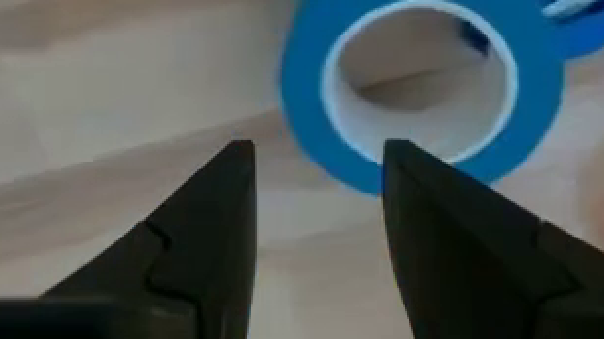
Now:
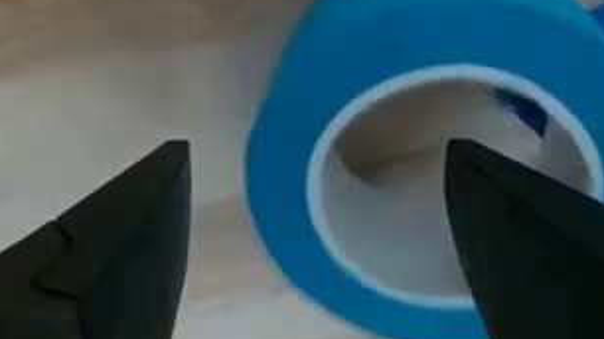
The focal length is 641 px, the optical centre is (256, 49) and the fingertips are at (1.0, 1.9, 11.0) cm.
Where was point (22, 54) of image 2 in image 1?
[122, 8]
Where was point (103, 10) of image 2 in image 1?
out of view
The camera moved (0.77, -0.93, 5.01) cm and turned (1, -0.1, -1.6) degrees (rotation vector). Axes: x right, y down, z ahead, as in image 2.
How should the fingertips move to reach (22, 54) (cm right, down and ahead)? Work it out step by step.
Match in image 1: (122, 8)
Lens distortion: small
With the camera's turn undone = (122, 8) rotated by (-1, 0.1, 1.6) degrees = (124, 16)
Parallax in x = 124 − 22 = 102 px
Pixels from centre = 124 − 256 = -132 px
Depth = (focal length × move right − pixels from centre × move ahead) / parallax = (641 × 0.77 − (-132) × 5.01) / 102 = (493.57 − (-661.32)) / 102 = 1154.89 / 102 = 11.3 cm
Right of the camera = (x − centre x) × depth / focal length = (22 − 256) × 11.3 / 641 = -4.1 cm
Down from the camera = (y − centre y) × depth / focal length = (54 − 49) × 11.3 / 641 = 0.1 cm
Offset = (right, down, depth) − fingertips = (-4.1, 0.1, 11.3) − (1.0, 1.9, 11.0) = (-5.1, -1.8, 0.3) cm
Between the fingers? no
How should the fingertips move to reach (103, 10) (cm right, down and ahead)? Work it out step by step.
Match in image 1: out of view, so can't triangulate
Depth ≈ 11.3 cm
Right of the camera = (x − centre x) × depth / focal length = (103 − 256) × 11.3 / 641 = -2.7 cm
Down from the camera = (y − centre y) × depth / focal length = (10 − 49) × 11.3 / 641 = -0.7 cm
Offset = (right, down, depth) − fingertips = (-2.7, -0.7, 11.3) − (1.0, 1.9, 11.0) = (-3.7, -2.6, 0.3) cm
Between the fingers? no
